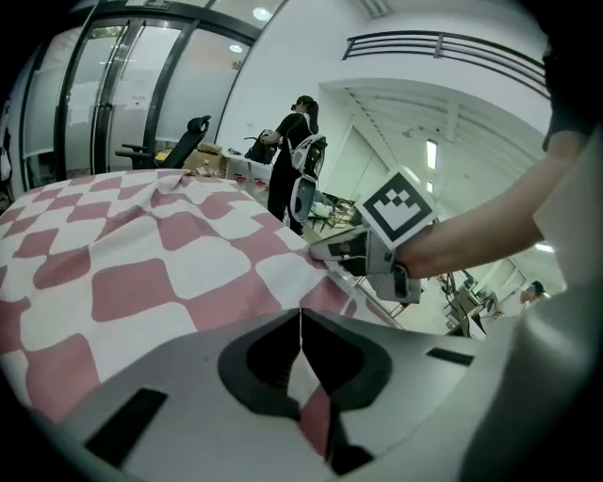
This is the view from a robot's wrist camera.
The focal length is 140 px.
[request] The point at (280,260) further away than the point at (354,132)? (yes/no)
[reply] no
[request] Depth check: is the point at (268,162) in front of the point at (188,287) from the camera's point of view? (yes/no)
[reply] no
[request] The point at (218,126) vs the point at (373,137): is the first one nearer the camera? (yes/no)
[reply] yes
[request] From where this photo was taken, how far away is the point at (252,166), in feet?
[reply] about 5.8 feet
